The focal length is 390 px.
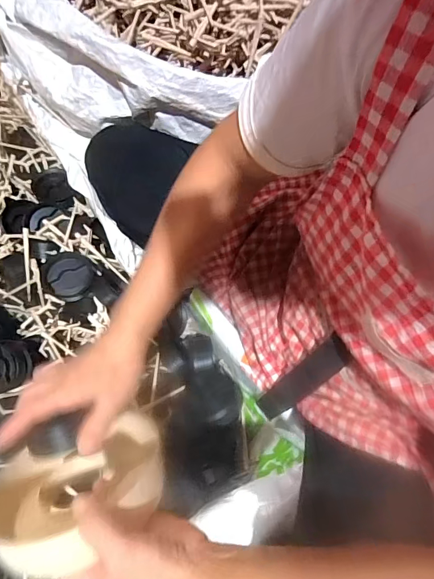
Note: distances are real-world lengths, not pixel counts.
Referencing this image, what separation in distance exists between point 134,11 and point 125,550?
1.923 feet

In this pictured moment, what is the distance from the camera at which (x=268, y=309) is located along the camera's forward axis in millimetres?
476

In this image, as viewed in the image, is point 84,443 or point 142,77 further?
point 142,77

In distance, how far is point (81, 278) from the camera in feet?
2.00

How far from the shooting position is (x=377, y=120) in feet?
0.69

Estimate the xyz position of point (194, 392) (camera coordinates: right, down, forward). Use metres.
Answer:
(-0.032, 0.148, 0.563)

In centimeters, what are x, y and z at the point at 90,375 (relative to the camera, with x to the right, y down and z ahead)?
(-11.5, 7.8, 35.4)

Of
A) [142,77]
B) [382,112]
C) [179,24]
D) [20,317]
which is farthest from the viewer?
[20,317]

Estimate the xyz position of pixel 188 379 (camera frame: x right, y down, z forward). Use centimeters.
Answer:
(-4.1, 12.9, 56.4)

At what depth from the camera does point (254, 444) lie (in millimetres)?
600

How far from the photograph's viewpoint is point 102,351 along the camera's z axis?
360mm

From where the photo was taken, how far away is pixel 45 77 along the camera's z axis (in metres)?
0.54

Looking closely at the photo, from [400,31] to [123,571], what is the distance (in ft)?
1.16

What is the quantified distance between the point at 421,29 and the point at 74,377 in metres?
0.35

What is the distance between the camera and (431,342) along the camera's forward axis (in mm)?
238

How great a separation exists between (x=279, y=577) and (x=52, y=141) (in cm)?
62.5

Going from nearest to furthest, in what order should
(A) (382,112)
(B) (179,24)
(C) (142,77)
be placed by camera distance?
1. (A) (382,112)
2. (C) (142,77)
3. (B) (179,24)

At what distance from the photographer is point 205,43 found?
49.1 cm

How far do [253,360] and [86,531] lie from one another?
27.5cm

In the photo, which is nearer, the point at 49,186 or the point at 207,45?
the point at 207,45

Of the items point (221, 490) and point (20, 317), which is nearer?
point (221, 490)

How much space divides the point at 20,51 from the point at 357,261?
54.9cm

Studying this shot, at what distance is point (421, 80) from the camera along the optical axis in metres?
0.18
